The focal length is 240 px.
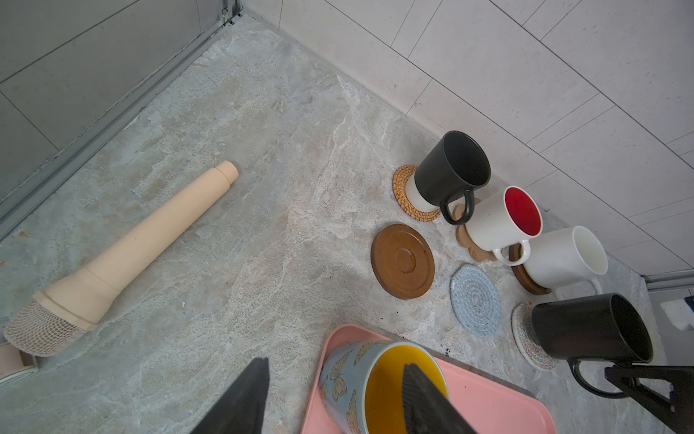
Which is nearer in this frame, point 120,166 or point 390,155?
point 120,166

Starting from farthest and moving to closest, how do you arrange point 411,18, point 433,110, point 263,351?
point 433,110 > point 411,18 > point 263,351

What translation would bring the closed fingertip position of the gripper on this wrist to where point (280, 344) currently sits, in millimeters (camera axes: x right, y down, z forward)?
(-63, 74, 192)

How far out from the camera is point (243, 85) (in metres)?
0.39

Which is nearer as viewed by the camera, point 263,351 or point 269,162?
point 263,351

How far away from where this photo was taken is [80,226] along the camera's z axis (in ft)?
0.84

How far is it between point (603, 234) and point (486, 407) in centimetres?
57.6

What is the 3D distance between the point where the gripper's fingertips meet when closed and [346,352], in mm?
170

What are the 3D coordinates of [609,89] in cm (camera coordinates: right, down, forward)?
(44.8, -21.6, 39.8)

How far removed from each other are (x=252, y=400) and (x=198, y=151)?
0.34 metres

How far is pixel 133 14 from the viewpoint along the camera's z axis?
12.96 inches

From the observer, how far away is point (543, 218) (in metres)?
0.57

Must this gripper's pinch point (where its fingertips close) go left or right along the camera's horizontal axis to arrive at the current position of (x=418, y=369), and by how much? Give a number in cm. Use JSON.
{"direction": "right", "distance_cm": 3.0}

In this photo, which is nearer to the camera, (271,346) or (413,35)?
(271,346)

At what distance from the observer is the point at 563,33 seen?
0.37 meters

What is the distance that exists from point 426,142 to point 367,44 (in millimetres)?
210

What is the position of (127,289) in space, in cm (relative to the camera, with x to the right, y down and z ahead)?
(-21.7, 5.7, 25.3)

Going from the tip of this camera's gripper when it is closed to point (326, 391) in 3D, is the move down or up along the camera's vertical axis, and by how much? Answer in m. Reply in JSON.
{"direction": "down", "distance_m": 0.105}

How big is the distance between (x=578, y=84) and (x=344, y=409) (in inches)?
22.82

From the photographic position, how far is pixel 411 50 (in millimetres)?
447

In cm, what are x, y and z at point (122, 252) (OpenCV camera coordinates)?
(-20.4, 1.9, 23.3)

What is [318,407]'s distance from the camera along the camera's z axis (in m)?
0.28

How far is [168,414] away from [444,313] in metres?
0.36

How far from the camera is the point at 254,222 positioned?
0.32 meters

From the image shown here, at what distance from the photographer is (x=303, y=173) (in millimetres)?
376

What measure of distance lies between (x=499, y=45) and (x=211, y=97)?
0.47 m

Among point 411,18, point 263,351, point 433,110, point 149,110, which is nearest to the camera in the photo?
point 263,351
